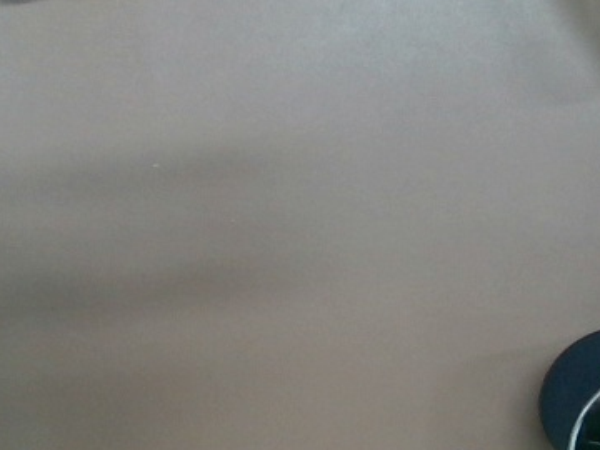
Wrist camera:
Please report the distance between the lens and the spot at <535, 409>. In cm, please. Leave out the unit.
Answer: 64.5
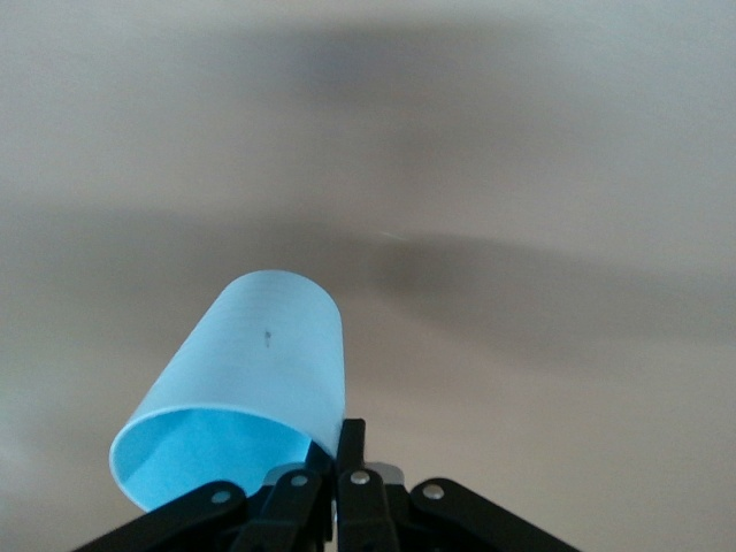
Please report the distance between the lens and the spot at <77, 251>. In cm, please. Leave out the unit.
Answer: 32.5
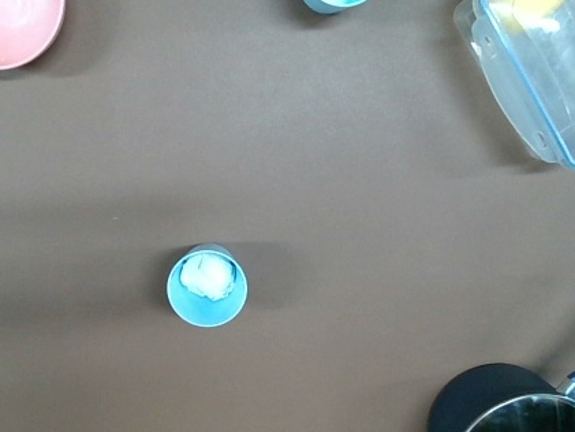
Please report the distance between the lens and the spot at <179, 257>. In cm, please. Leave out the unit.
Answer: 57.4
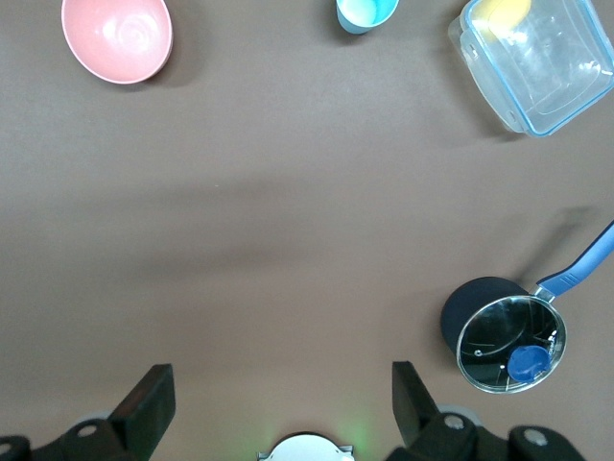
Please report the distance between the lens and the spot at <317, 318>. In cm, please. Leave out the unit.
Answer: 63.9
